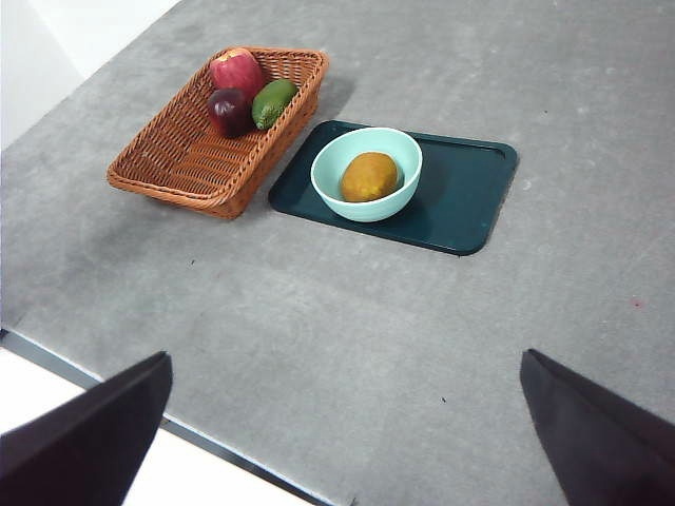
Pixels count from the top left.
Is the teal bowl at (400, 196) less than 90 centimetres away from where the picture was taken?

yes

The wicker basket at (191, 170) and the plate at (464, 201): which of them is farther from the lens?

Farther: the wicker basket

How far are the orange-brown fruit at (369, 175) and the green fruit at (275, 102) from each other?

The distance is about 19.2 centimetres.

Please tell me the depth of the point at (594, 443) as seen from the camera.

That's 9.2 centimetres.

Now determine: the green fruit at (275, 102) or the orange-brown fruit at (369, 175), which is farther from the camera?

The green fruit is the more distant one.

